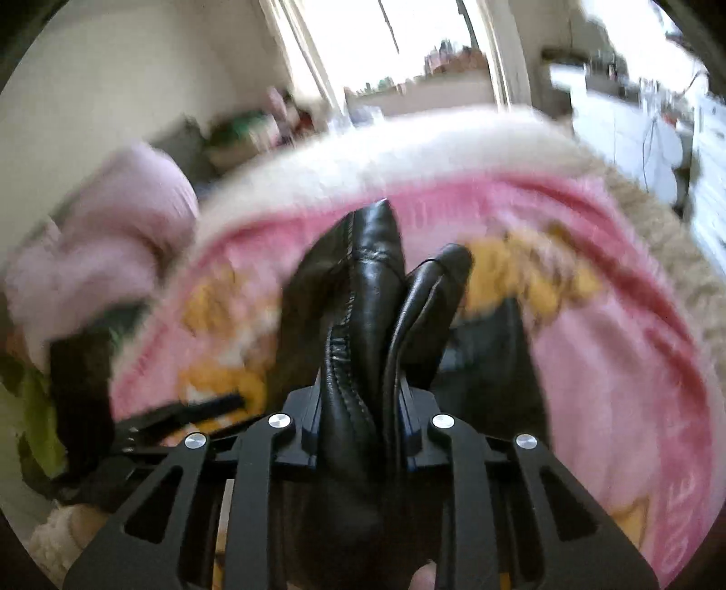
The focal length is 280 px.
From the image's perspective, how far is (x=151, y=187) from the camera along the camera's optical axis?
0.644m

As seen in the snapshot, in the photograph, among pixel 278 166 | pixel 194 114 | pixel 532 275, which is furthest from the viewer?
pixel 194 114

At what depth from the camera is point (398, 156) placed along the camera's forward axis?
85.6cm

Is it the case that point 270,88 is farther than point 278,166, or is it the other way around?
point 270,88

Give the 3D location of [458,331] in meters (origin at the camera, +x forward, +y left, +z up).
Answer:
(0.284, -0.104, -0.035)

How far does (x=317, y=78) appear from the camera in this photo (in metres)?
1.875

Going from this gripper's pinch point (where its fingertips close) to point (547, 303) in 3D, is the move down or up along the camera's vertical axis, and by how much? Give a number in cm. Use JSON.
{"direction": "up", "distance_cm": 3.0}

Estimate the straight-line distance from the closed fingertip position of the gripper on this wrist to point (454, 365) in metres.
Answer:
0.143

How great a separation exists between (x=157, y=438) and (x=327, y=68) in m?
2.807

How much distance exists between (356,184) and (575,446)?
0.779 metres

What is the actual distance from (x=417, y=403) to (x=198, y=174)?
2169 millimetres

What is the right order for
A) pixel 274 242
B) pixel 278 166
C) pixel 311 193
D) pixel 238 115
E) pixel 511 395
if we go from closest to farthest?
1. pixel 511 395
2. pixel 274 242
3. pixel 311 193
4. pixel 278 166
5. pixel 238 115

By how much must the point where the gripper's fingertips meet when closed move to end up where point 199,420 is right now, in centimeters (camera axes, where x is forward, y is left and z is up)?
(6.5, 14.0, -6.9)

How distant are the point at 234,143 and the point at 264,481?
2.144 m

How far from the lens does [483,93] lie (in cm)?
184.6

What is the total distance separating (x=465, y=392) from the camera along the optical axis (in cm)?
21.8

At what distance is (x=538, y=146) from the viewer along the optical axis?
0.644 m

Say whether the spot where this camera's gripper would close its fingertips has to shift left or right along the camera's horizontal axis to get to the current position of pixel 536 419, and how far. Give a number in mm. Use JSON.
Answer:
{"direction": "right", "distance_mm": 153}

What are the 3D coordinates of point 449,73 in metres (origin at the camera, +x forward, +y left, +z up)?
(1.804, -0.802, 2.023)

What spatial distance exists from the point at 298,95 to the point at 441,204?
232.9 cm

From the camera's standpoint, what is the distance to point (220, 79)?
194.3 cm

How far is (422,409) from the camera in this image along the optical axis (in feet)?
0.276

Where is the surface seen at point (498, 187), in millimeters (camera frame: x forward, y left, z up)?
(488, -282, 226)

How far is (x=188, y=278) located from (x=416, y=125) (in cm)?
123.8

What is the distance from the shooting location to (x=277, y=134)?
1.768m

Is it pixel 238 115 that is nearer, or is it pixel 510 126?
pixel 510 126

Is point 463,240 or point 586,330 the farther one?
point 463,240
